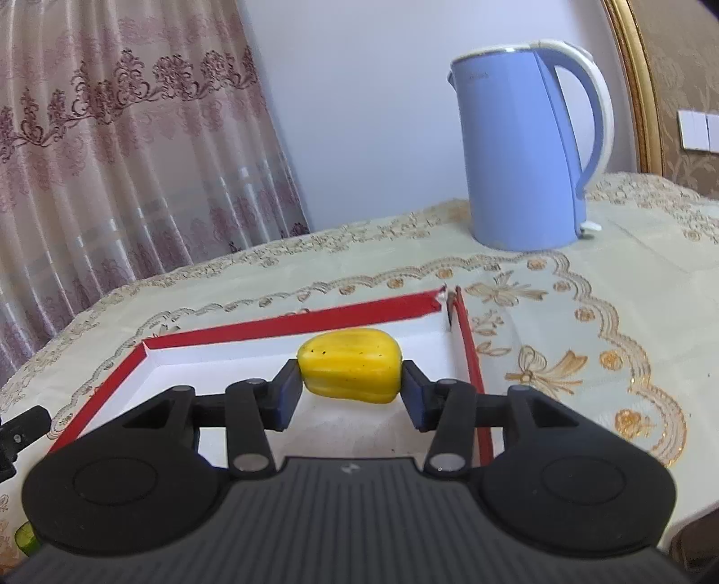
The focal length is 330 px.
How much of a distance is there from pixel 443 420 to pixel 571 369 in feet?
0.528

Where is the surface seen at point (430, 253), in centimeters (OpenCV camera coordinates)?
(9.9, -3.8, 39.8)

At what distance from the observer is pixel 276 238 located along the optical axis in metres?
1.360

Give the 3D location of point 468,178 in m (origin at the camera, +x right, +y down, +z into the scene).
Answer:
(0.147, -0.131, 0.381)

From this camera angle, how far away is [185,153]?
99.2 centimetres

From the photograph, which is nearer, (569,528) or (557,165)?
(569,528)

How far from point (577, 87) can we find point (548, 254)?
2.197ft

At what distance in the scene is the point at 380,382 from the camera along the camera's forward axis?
0.124 m

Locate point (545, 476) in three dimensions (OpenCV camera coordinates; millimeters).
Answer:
(36, 35, 46)

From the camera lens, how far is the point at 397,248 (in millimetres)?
445

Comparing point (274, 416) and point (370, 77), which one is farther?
point (370, 77)

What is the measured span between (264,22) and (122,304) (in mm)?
1177

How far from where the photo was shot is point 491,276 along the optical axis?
0.311 meters

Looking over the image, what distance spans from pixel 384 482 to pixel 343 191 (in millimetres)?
1259

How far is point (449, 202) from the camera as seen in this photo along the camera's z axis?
0.569m

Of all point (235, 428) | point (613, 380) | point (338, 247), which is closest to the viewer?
point (235, 428)

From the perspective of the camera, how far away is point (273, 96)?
3.845 ft

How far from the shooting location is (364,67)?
94.9cm

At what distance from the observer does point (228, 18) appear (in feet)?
3.312

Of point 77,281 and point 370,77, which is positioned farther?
point 370,77

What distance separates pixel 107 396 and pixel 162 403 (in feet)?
0.858

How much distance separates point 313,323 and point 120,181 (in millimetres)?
992

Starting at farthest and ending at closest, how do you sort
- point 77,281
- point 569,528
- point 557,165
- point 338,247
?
1. point 77,281
2. point 338,247
3. point 557,165
4. point 569,528
